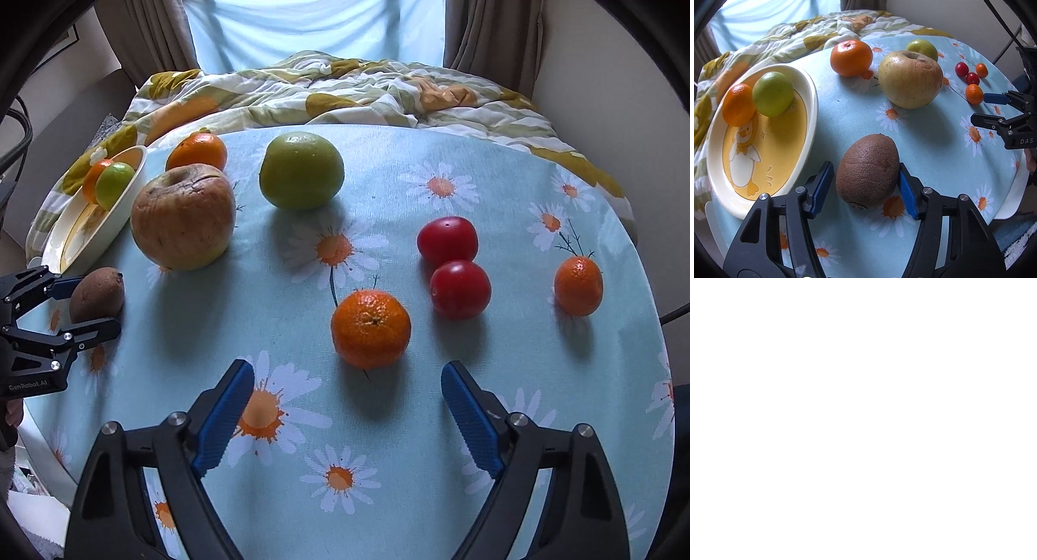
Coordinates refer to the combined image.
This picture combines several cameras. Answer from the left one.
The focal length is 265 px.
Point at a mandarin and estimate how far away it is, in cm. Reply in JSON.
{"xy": [371, 330], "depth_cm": 10.5}
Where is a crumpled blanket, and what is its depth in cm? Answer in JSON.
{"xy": [337, 91], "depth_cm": 66.4}
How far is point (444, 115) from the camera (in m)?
0.573
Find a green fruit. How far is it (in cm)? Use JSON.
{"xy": [302, 171], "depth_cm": 14.0}
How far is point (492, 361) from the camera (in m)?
0.123
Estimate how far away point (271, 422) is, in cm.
11.7
